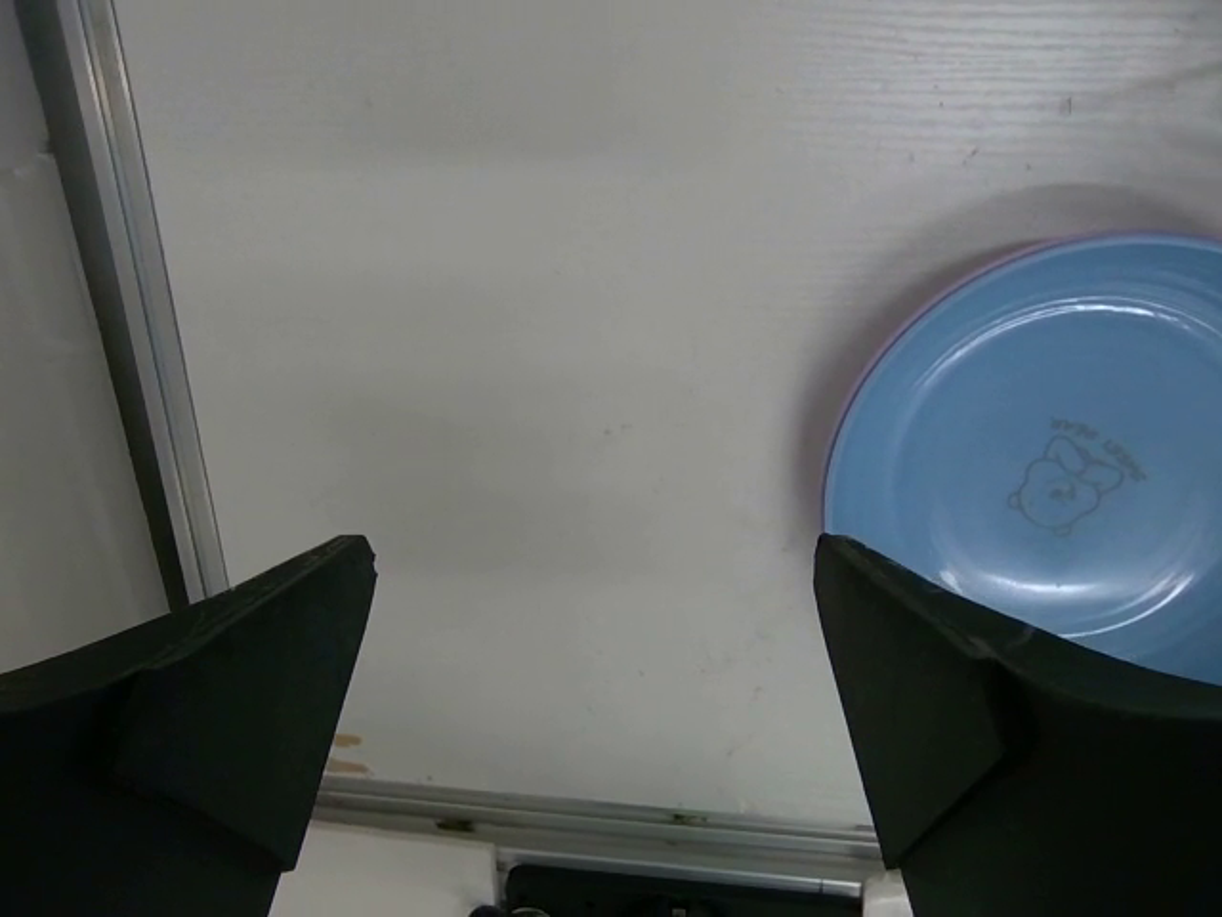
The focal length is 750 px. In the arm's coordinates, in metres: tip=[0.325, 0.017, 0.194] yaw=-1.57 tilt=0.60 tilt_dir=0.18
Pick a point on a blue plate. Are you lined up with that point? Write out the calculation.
Blue plate: pixel (1028, 447)
Where the gripper would land if lowered straight down: (656, 384)
Gap right in the picture ≈ 0.151 m
Gap up in the picture ≈ -0.022 m
Picture right, in the arm's axes = (cos(yaw), sin(yaw)) = (cos(-1.57), sin(-1.57)) = (0.001, -1.000)
Picture up, in the arm's axes = (-sin(yaw), cos(yaw)) = (1.000, 0.001)
Move = gap right × picture right + gap up × picture up = 0.151 × (0.001, -1.000) + (-0.022) × (1.000, 0.001) = (-0.022, -0.151) m
Goal = tip + move = (0.325, 0.017) + (-0.022, -0.151) = (0.303, -0.134) m
Distance to move = √((-0.022)² + (-0.151)²) = 0.153 m
Lined up (within 0.02 m)? 0.153 ≥ 0.02, so no
